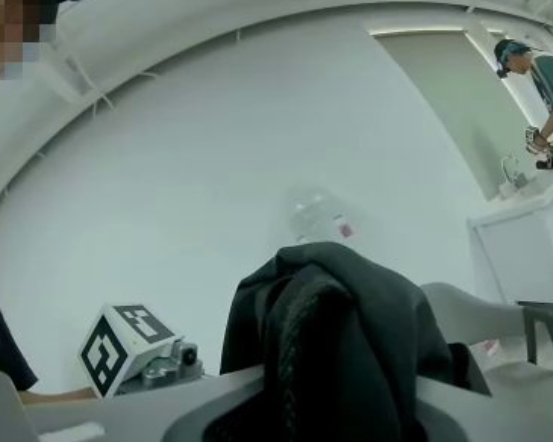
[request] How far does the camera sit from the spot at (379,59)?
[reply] 59.7 in.
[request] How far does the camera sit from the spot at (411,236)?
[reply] 46.0 in.
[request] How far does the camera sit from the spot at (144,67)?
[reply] 58.1 in.
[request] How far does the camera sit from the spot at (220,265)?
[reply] 47.8 in.
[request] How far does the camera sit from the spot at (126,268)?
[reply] 49.5 in.
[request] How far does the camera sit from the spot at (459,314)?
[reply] 24.2 in.
